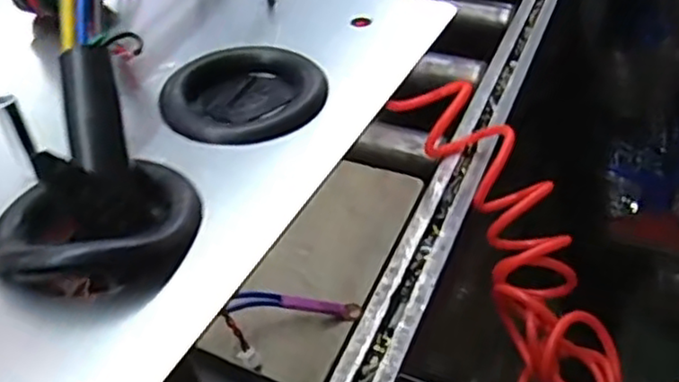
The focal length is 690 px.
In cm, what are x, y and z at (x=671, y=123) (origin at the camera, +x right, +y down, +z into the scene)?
(57.7, -11.8, 119.2)

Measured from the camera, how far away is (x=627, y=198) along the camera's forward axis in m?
1.15

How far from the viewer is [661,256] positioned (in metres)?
1.15

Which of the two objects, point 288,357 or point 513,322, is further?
point 513,322

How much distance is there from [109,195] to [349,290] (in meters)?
0.38

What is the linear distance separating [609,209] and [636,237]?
64 millimetres

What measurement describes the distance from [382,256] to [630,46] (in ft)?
2.92

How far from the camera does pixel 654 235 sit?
1147mm

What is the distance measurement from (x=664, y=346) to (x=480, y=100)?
2.584 ft

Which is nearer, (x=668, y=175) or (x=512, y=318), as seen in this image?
(x=512, y=318)

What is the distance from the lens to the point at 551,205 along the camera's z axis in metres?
1.17

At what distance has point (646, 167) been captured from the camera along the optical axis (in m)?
1.20

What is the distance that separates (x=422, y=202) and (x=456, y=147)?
0.236 ft

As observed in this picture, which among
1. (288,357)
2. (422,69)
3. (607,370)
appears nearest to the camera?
(288,357)

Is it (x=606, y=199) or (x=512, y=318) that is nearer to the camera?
(x=512, y=318)

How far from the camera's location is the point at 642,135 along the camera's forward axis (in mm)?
1199

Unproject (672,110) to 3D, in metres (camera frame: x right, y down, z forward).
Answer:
(0.587, -0.142, 1.208)

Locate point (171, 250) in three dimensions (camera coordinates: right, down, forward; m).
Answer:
(-0.032, 0.011, 0.131)

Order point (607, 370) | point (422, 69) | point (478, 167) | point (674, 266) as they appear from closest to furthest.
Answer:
point (607, 370)
point (478, 167)
point (422, 69)
point (674, 266)

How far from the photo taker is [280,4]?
21.2cm

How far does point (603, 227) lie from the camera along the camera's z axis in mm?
1161

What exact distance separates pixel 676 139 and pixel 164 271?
1228mm

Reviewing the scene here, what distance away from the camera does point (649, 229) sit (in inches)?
45.01
